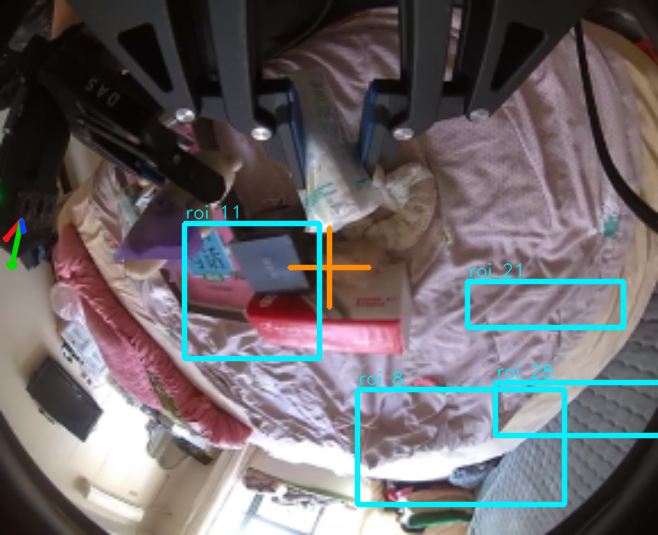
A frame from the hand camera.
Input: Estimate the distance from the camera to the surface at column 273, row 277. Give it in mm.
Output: 263 millimeters.
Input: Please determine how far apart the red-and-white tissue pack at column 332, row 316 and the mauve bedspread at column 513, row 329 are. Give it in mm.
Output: 254 millimeters.
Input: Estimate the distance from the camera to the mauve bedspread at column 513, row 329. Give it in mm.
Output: 266 millimeters.
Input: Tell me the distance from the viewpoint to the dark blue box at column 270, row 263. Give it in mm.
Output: 251 millimeters.
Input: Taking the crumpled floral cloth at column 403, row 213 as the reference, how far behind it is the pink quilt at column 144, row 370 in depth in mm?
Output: 545 millimeters.
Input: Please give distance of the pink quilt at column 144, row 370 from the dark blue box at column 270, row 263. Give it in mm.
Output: 1048 millimeters.
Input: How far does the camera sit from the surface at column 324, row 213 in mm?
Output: 111 millimeters.
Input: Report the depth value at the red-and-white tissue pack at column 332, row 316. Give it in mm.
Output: 239 millimeters.
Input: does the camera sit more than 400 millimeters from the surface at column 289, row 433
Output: Yes.
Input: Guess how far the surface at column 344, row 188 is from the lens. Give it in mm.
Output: 100 millimeters.
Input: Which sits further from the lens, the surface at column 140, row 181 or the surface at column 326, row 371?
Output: The surface at column 326, row 371.
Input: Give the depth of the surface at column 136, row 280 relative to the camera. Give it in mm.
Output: 488 millimeters.
